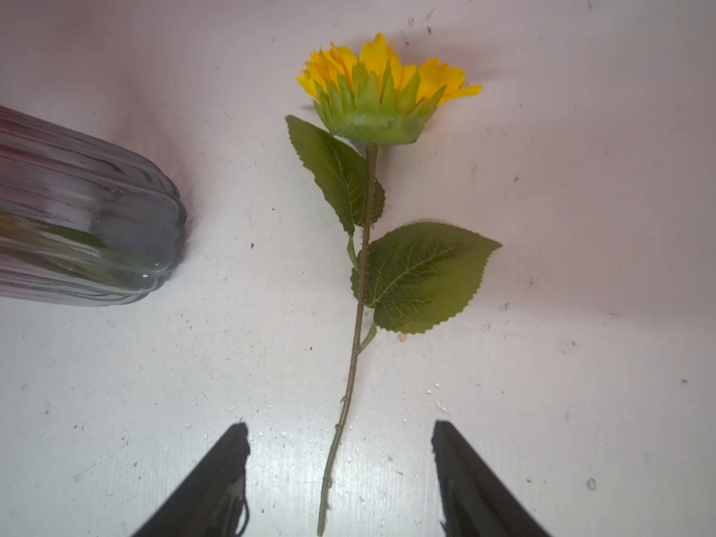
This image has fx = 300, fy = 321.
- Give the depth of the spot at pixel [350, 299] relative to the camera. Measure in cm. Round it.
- 20 cm
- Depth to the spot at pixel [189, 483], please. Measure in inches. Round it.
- 3 in
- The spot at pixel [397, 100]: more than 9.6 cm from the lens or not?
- yes
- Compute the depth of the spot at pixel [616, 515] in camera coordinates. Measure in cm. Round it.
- 18 cm
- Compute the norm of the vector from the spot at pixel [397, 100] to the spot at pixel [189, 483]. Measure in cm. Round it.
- 16 cm
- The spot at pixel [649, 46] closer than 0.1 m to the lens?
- no
